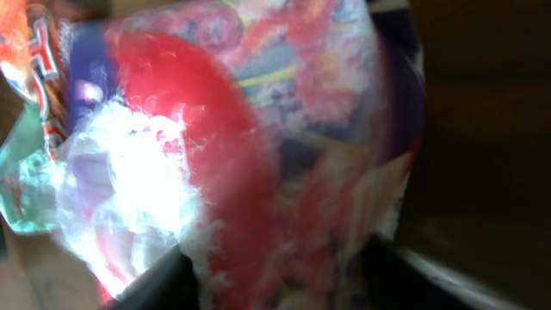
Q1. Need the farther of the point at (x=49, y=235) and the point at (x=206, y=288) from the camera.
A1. point at (x=49, y=235)

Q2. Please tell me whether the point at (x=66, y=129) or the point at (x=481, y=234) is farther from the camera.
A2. point at (x=66, y=129)

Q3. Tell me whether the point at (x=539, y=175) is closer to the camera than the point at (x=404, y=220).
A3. yep

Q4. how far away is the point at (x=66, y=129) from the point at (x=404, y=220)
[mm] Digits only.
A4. 195

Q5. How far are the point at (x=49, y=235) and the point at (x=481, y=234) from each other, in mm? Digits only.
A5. 401

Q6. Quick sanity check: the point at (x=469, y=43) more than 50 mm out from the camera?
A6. yep

